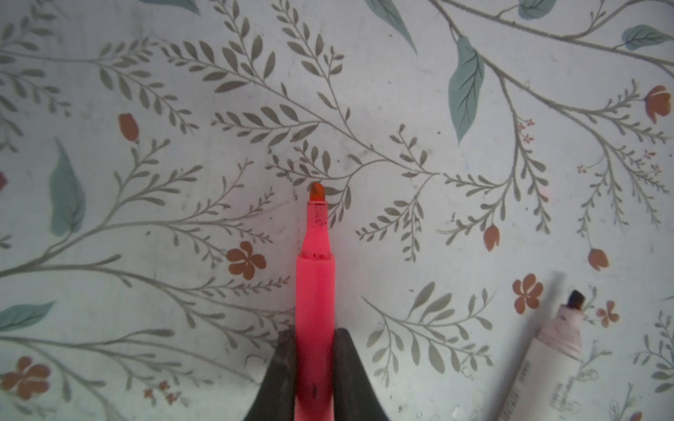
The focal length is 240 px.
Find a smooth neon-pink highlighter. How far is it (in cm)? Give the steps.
Position in the image: (314, 304)
Opposite edges: (296, 301), (334, 302)
Size in the image = √((334 − 296)² + (302 − 301)²) = 38 px
Physical size ≈ 1.4 cm
Depth = focal length × physical size / size in the image = 240 × 1.4 / 38 = 8.8 cm
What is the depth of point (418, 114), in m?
0.099
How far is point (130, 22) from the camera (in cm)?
8.6
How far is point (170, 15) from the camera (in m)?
0.087
